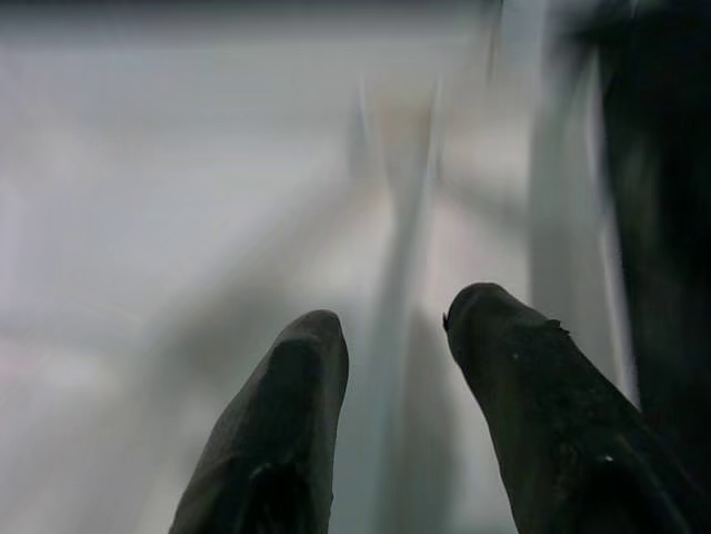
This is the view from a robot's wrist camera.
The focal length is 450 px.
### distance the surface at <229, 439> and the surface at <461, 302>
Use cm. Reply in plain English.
Measured in 3D, the distance from the surface at <229, 439> to the surface at <461, 302> is 5.6 cm.

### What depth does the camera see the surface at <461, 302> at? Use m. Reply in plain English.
Looking through the camera, the surface at <461, 302> is about 0.098 m away.

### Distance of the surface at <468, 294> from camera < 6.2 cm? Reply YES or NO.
NO

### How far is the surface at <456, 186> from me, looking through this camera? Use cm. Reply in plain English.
The depth of the surface at <456, 186> is 16.6 cm.

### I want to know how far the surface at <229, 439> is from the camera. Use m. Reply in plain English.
The camera is separated from the surface at <229, 439> by 0.061 m.

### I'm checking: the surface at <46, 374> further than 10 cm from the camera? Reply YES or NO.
YES

